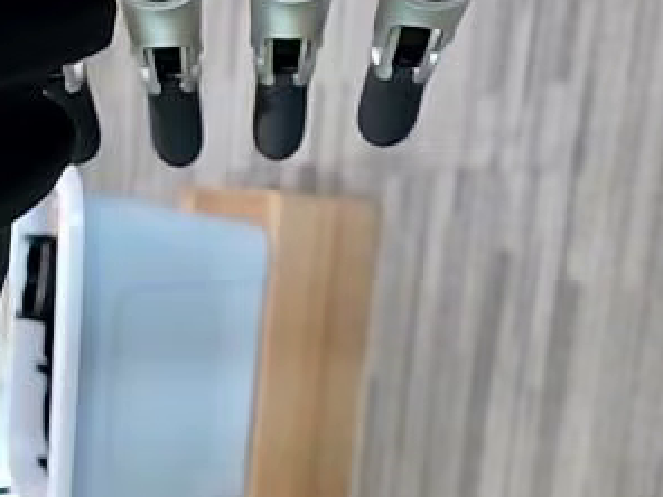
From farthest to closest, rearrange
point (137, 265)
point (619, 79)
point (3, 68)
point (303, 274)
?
1. point (303, 274)
2. point (137, 265)
3. point (619, 79)
4. point (3, 68)

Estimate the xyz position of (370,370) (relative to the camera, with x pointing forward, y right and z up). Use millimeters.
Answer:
(912, 49, -157)

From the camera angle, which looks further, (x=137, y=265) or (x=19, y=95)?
(x=137, y=265)

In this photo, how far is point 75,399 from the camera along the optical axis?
2.417ft

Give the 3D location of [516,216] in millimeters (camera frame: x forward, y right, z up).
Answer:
(739, 182, 32)

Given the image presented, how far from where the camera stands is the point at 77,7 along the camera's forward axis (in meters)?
0.059

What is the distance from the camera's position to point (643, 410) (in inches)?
25.22

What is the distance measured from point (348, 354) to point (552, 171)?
0.347m

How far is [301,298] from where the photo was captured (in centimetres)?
86.5

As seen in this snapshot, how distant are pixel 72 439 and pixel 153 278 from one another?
0.198 m

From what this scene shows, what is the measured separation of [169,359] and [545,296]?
408mm

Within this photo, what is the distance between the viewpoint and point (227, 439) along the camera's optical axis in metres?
0.854

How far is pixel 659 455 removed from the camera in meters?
0.630

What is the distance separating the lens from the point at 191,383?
81.5 centimetres

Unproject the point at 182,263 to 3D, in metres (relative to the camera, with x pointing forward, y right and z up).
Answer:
(0.786, -0.169, -0.017)

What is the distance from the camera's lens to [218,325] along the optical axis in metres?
0.823

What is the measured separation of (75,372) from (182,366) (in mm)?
127

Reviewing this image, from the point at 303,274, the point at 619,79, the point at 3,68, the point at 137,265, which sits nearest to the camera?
the point at 3,68

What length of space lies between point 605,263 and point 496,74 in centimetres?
22.2

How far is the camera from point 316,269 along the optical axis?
2.853ft

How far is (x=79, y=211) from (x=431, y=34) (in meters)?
0.625

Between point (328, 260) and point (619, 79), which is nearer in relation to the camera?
point (619, 79)
